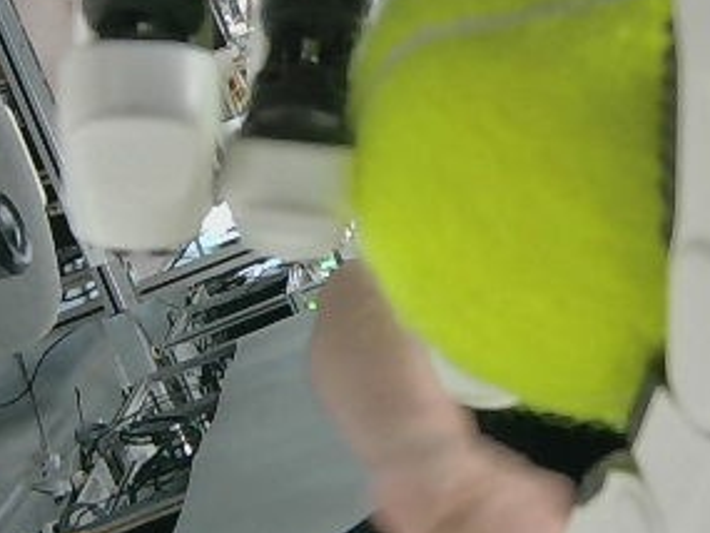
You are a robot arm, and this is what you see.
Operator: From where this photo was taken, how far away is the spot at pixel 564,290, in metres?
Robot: 0.111 metres.
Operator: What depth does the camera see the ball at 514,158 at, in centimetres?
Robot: 10.8 centimetres.
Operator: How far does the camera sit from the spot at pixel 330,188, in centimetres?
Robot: 13.6 centimetres.
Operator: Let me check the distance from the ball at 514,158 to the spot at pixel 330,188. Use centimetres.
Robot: 3.4 centimetres.
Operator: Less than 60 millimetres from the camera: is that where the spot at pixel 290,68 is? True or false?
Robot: False.
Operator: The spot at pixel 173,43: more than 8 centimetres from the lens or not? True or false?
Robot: True.
